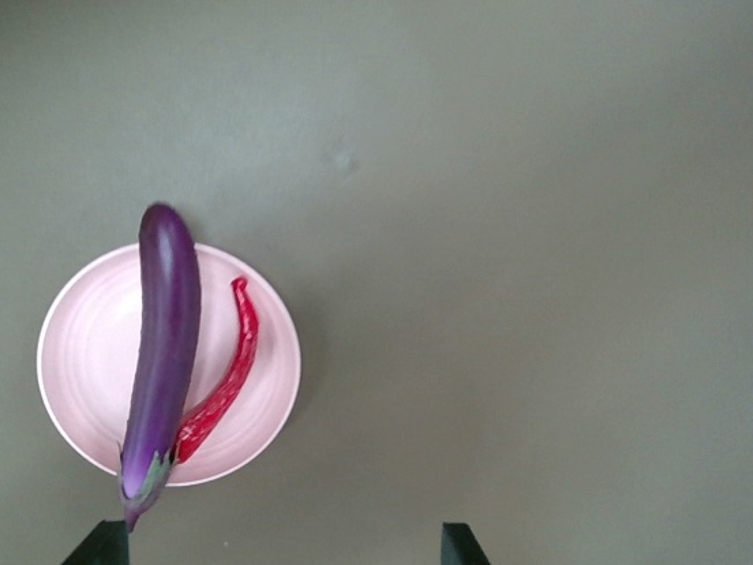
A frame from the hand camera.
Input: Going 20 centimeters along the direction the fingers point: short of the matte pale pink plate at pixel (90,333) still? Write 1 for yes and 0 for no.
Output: 1
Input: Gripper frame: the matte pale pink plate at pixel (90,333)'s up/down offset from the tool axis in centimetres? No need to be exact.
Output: up by 4 centimeters
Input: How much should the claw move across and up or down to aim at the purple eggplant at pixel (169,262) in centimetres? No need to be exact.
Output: left by 10 centimeters, then up by 9 centimeters
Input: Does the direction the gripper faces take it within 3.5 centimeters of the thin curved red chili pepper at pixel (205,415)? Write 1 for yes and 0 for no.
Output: 0
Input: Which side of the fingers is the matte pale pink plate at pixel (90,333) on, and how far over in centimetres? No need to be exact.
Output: left by 17 centimeters
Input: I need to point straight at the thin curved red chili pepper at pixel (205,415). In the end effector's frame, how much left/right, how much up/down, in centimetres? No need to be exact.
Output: left by 8 centimeters, then down by 3 centimeters
